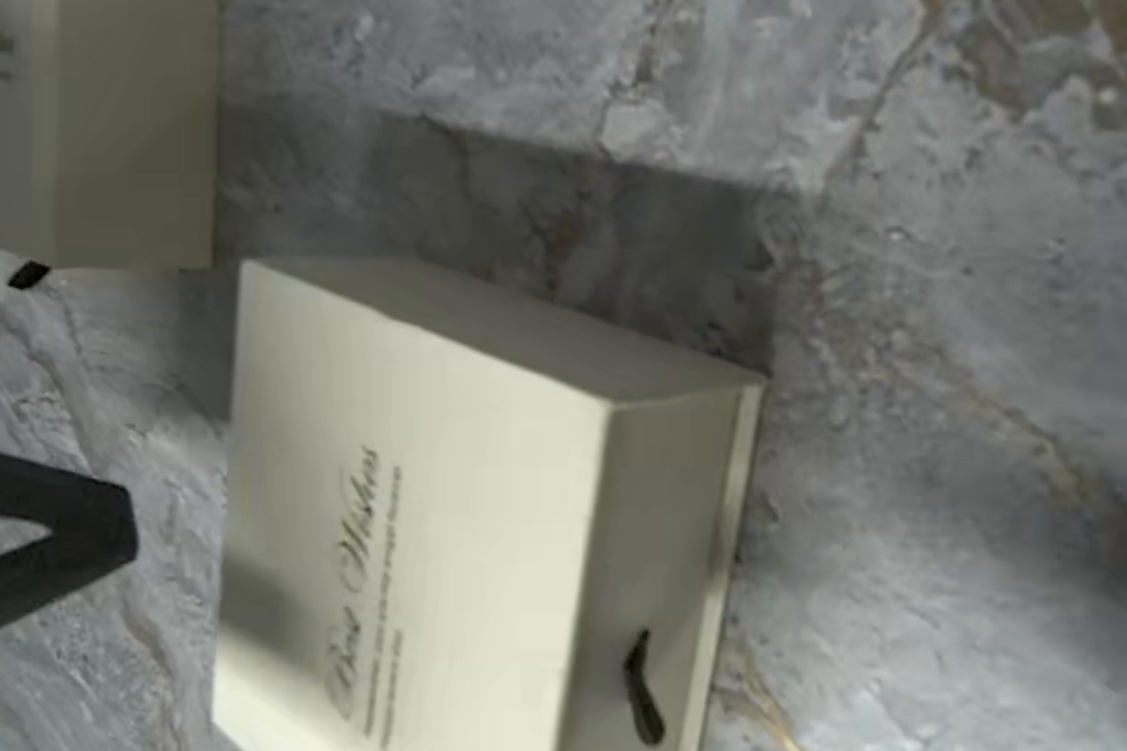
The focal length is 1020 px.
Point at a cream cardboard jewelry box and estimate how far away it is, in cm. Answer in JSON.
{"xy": [488, 465], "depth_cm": 13.2}
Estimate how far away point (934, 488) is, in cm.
13.0
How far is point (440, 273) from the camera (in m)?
0.18
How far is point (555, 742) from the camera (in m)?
0.13
